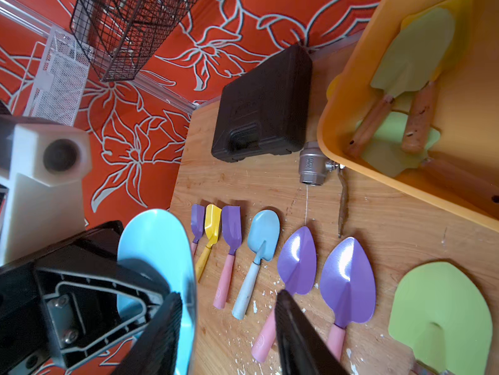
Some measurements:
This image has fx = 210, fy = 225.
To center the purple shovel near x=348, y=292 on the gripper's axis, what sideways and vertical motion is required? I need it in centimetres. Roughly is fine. It's 16 centimetres to the right and 16 centimetres down in the gripper's frame.
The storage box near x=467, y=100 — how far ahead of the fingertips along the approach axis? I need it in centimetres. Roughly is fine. Approx. 20 centimetres.
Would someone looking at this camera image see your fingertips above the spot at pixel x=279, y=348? Yes.
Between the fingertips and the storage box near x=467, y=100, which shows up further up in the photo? In the photo, the storage box near x=467, y=100 appears further up.
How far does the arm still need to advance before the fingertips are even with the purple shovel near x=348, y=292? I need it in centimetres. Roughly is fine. About 13 centimetres, forward only.
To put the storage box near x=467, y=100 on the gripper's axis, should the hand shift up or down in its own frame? In the tool frame, the vertical direction toward the storage box near x=467, y=100 is up.
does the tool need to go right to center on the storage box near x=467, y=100 yes
